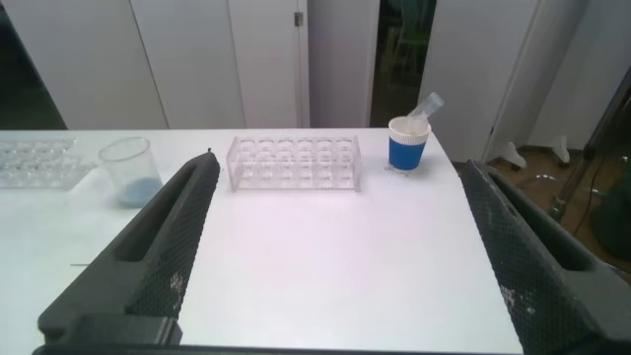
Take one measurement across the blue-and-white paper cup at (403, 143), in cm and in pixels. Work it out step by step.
Actual size: about 6.4 cm
Opposite edges: (389, 143), (425, 143)
Size in pixels = 425 - 389 = 36 px
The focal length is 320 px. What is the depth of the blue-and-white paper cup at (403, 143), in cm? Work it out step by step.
Depth = focal length * actual size / size in pixels = 320 * 6.4 / 36 = 56.9 cm
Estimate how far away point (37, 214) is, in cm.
56.0
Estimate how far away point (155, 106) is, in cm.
154.0
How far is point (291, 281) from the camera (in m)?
0.44
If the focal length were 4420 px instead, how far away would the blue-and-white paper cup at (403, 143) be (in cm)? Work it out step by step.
Depth = focal length * actual size / size in pixels = 4420 * 6.4 / 36 = 785.8 cm
